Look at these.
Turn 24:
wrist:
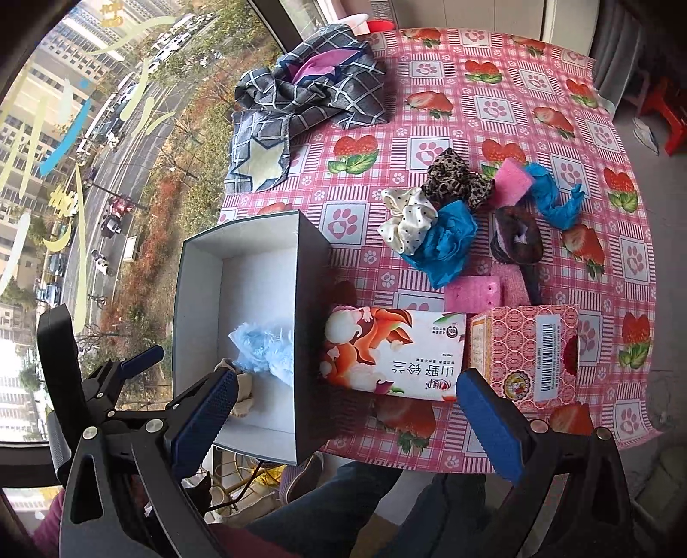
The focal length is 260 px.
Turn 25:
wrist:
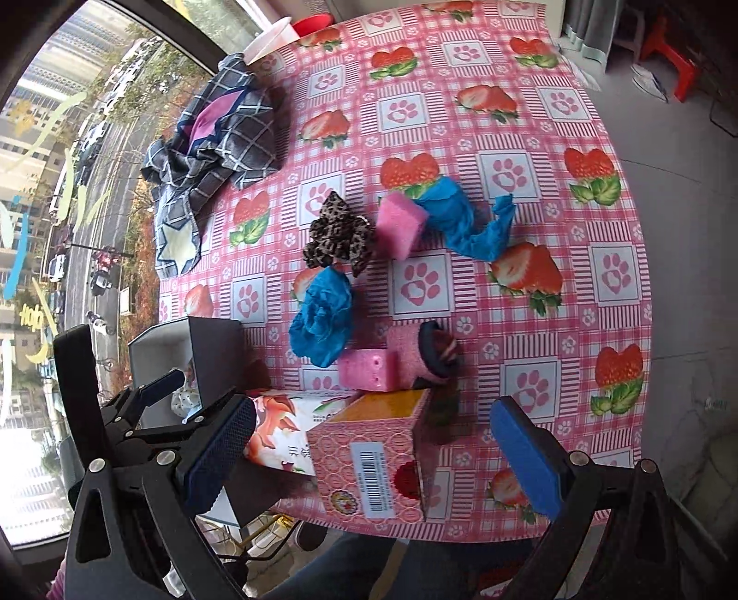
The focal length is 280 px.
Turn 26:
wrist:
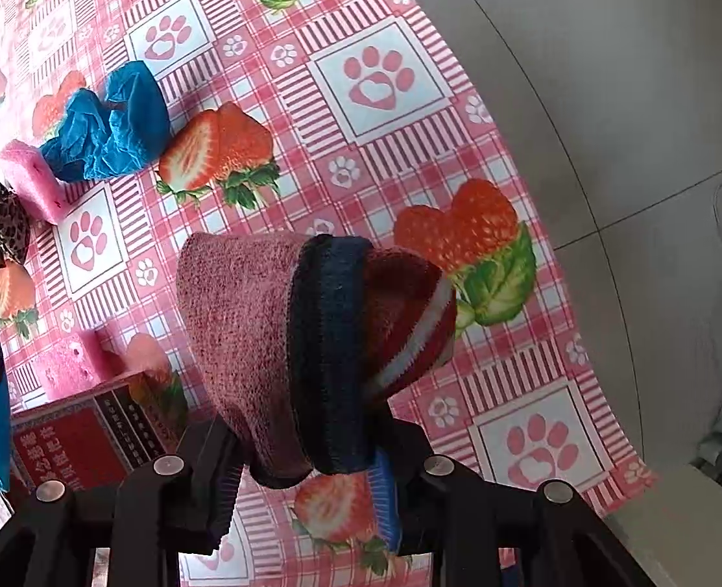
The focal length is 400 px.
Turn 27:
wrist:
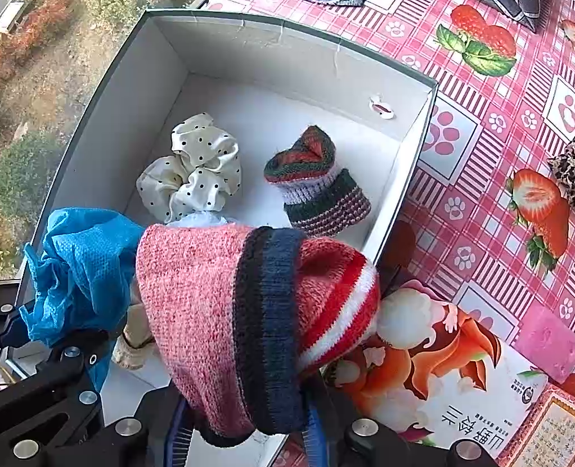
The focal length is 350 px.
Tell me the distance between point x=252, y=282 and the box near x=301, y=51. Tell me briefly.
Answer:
I get 7.3 in.
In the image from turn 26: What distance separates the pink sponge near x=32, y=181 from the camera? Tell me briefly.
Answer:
About 8.3 in from the camera.
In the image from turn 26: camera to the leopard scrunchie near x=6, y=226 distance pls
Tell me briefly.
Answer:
I'd estimate 8.6 in.
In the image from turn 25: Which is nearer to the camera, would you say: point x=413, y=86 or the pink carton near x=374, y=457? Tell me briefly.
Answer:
The pink carton near x=374, y=457 sits closer.
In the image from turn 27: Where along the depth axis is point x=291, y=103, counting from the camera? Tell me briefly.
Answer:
Around 10.6 in.
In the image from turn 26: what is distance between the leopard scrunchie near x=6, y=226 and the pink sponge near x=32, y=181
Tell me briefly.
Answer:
Looks like 2.0 in.
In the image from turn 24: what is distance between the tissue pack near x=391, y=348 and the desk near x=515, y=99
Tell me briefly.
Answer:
19.4 in or so.
